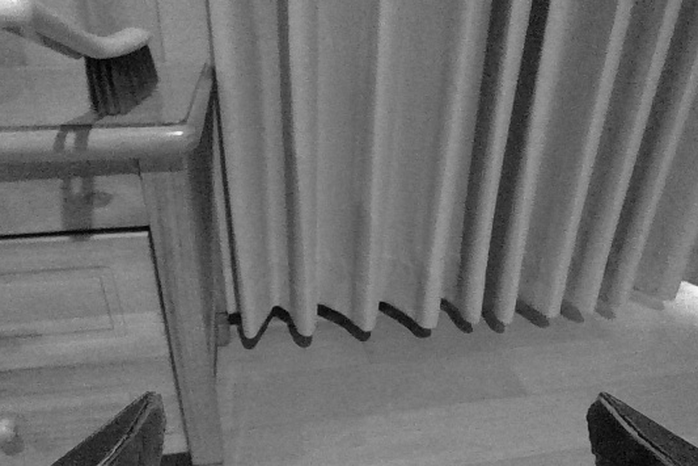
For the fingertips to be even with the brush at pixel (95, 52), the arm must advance 399 millimeters.
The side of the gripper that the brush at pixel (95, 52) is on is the left.
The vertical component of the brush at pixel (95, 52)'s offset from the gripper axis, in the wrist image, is 28 millimeters up.
